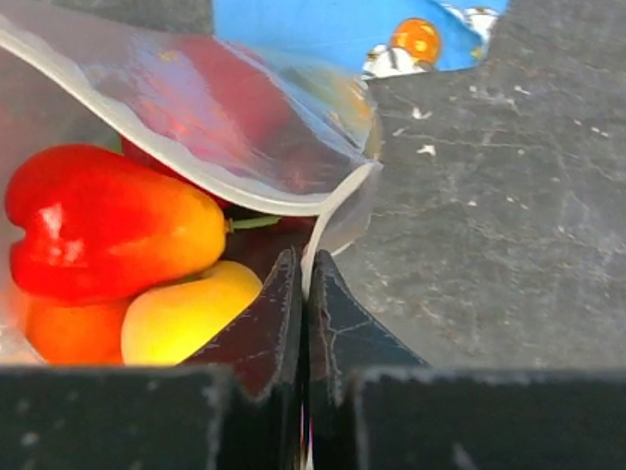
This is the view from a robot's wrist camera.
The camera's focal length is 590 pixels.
If I'm looking through this camera, how far away is the spot at pixel (559, 364) in cm?
Answer:
Somewhere near 39.7 cm.
When you look at this photo, can you tell me which of the two, the spot at pixel (306, 265) or the spot at pixel (404, 244), is positioned farther away from the camera that took it?
Answer:
That would be the spot at pixel (404, 244).
does the spot at pixel (553, 30) exceed 30 cm in distance from the camera
Yes or no?
Answer:
Yes.
How much is the distance from the spot at pixel (150, 17) to the spot at pixel (306, 265) in cm?
Answer:
My estimate is 29.5 cm.
Range to the spot at pixel (577, 307) in cm?
Answer:
39.7 cm or so.
